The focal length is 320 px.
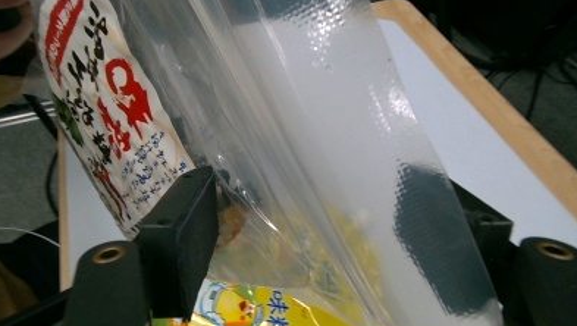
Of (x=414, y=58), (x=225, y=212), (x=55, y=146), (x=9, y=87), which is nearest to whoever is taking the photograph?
(x=225, y=212)

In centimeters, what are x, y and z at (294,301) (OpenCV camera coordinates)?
(0.5, 12.3, 28.2)

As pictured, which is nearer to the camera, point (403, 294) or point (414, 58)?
point (403, 294)

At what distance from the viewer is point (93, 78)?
0.134 metres

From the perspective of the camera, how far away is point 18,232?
3.147 feet

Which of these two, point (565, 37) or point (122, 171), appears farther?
point (565, 37)

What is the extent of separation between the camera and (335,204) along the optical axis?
0.256 feet

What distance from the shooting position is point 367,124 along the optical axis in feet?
0.235

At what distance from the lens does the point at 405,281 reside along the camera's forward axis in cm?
7.7

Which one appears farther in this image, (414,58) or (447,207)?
(414,58)

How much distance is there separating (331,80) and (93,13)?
10.1cm

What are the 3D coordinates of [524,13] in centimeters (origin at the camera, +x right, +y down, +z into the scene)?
(95.1, -60.0, 130.4)

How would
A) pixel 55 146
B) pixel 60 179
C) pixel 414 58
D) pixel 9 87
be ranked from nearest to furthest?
pixel 9 87, pixel 60 179, pixel 414 58, pixel 55 146

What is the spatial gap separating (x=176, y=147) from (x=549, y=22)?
1.663 metres

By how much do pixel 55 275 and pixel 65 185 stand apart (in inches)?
4.14

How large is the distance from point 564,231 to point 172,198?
42.0 centimetres

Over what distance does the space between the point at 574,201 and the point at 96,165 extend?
47.9 centimetres

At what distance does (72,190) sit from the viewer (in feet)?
1.100

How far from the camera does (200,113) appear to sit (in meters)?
0.116

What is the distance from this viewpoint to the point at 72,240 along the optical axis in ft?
1.010

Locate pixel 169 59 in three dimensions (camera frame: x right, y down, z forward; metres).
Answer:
(-0.043, -0.037, 0.114)

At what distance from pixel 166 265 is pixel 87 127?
0.114 m

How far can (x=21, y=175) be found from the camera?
1062 millimetres
